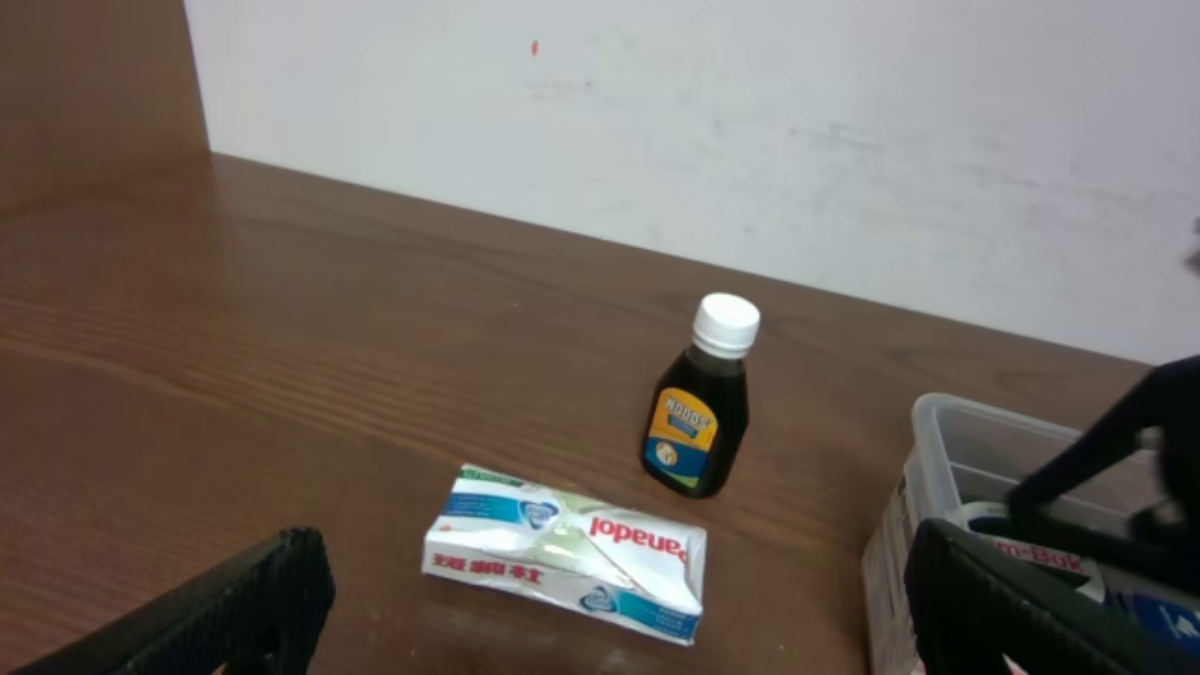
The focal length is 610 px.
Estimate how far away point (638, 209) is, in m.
0.60
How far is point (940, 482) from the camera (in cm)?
22.9
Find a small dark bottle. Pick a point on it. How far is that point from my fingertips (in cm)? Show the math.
Where the fingertips would meet: pixel (599, 554), depth ≈ 9.5 cm
Small dark bottle: pixel (698, 420), depth ≈ 31.4 cm
Ahead = object depth − fingertip depth = 31.4 − 9.5 = 21.9 cm
Right of the fingertips ≈ 4.9 cm
Down from the fingertips ≈ 0.8 cm
Straight-line distance = √(ahead² + right² + down²) = √(21.9² + 4.9² + 0.8²) = 22.5 cm
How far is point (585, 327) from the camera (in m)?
0.48
